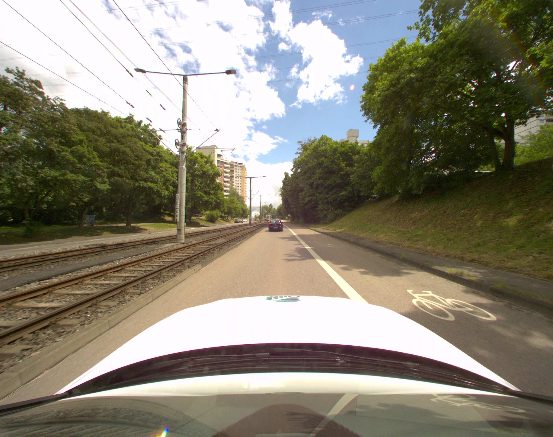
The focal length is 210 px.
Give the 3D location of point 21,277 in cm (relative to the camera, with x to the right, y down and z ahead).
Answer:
(-644, 148, 513)

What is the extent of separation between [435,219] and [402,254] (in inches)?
243

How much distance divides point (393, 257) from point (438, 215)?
665 centimetres

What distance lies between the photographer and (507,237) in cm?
682

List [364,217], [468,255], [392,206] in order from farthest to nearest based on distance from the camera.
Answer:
[364,217] → [392,206] → [468,255]

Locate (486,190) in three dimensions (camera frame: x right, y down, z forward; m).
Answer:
(11.17, -1.43, 11.23)

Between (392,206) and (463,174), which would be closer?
(463,174)

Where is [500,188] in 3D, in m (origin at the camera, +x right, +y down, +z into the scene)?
(11.25, -1.46, 10.56)

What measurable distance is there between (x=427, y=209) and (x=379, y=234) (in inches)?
149

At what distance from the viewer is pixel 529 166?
10.9m

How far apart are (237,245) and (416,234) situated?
31.4 ft

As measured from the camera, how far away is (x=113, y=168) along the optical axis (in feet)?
59.8

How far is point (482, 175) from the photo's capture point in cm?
1386

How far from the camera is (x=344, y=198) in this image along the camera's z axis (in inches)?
1221

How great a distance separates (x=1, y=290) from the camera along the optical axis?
175 inches

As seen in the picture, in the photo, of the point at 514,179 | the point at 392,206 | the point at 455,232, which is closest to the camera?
the point at 455,232

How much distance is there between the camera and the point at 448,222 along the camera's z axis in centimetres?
1039

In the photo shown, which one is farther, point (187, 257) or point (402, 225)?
point (402, 225)

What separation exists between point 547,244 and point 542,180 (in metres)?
4.49

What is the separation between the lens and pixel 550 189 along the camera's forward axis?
309 inches

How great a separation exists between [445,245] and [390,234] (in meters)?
4.39

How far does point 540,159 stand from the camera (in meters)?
11.1

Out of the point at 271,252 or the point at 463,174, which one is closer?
the point at 271,252
